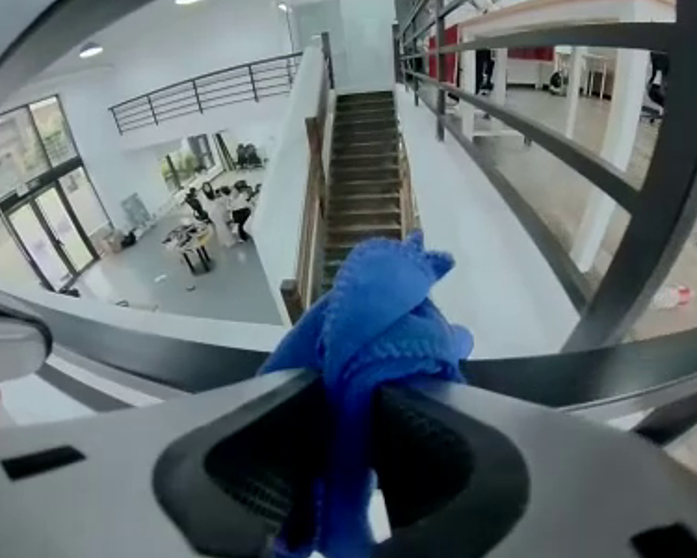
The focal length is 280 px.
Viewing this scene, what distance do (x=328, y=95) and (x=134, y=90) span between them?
544.7 cm

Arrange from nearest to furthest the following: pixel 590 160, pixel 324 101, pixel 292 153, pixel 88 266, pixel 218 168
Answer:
1. pixel 590 160
2. pixel 292 153
3. pixel 324 101
4. pixel 88 266
5. pixel 218 168

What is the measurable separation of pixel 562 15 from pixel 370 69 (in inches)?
275.01

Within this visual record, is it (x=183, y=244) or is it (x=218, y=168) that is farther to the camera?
(x=218, y=168)

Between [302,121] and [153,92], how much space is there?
5124 mm

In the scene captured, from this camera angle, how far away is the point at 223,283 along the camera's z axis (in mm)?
5161

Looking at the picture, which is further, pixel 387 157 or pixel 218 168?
pixel 218 168

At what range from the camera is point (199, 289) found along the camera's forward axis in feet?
16.75

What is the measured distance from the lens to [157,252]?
6239 mm

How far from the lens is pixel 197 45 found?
4.53m

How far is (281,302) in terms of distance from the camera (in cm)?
315.8

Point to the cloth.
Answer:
(367,333)

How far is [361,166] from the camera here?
4460 mm

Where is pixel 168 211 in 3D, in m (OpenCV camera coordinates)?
(-5.928, -2.061, 8.018)

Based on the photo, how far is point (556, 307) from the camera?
522 mm

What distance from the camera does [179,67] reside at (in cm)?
487.4

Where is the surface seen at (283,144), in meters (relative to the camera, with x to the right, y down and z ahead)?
(-0.766, -1.558, 2.963)

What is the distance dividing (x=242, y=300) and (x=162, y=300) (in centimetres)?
176.8
